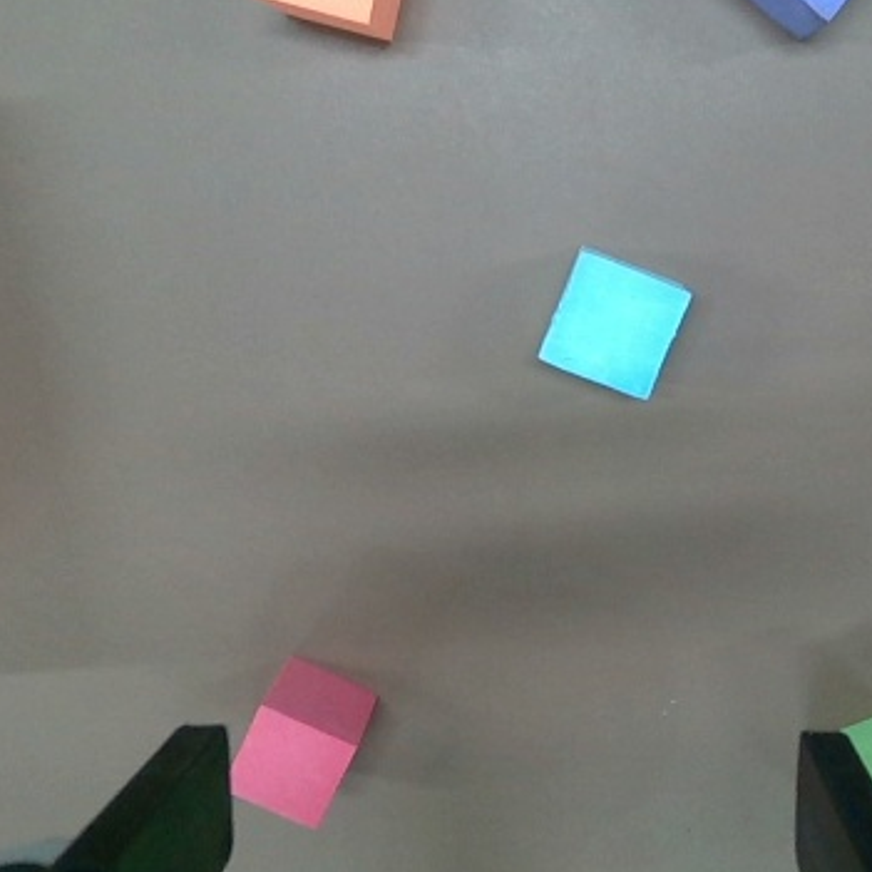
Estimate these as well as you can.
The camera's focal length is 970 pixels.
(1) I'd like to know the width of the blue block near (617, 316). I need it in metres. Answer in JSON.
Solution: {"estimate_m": 0.059}
